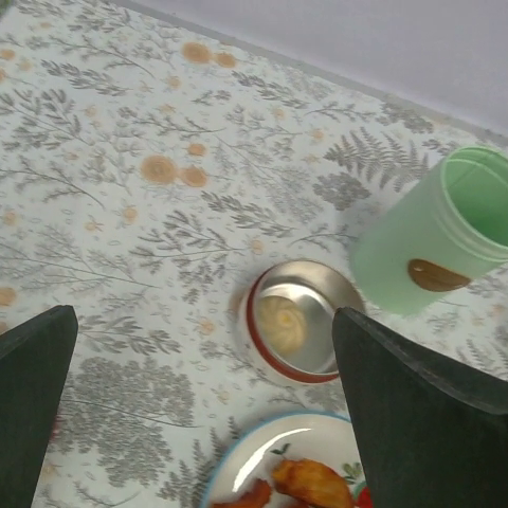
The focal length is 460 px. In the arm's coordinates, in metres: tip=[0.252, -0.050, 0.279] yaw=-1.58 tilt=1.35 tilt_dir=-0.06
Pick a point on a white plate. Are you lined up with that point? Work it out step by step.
White plate: at (304, 434)
Spot straight below the gripper: (140, 424)
Gap right in the image ~ 0.144 m
Gap up in the image ~ -0.006 m
Image right, in the arm's axes = (cos(yaw), sin(yaw)) = (cos(-1.58), sin(-1.58)) = (-0.009, -1.000)
Image up, in the arm's axes = (-sin(yaw), cos(yaw)) = (1.000, -0.009)
Move = gap right * image right + gap up * image up = 0.144 * (-0.009, -1.000) + (-0.006) * (1.000, -0.009) = (-0.007, -0.144) m
Goal = tip + move = (0.252, -0.050) + (-0.007, -0.144) = (0.245, -0.194) m
Distance to move = sqrt((-0.007)**2 + (-0.144)**2) = 0.144 m
Lined up (within 0.02 m)? 0.144 >= 0.02, so no
